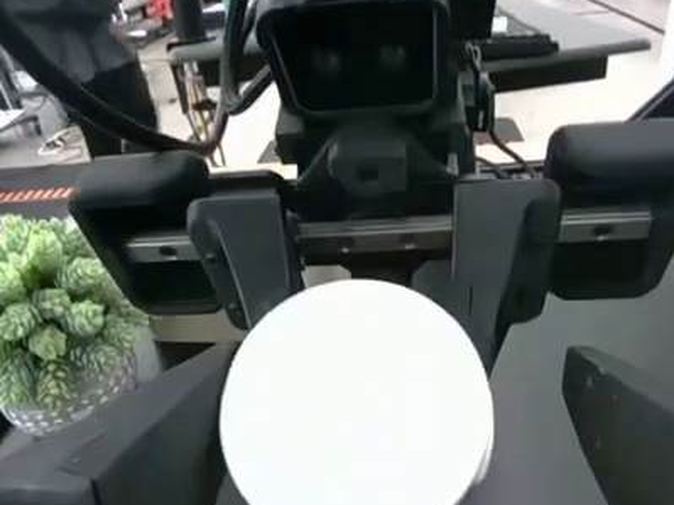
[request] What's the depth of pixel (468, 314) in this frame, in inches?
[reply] ~5.5 inches
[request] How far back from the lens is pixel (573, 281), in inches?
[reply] ~7.2 inches
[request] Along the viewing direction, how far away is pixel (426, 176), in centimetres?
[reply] ~17.0 centimetres
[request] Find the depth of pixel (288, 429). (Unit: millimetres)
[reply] ~86 millimetres
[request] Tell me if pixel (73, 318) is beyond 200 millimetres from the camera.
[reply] Yes
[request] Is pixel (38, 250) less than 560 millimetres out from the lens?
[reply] Yes
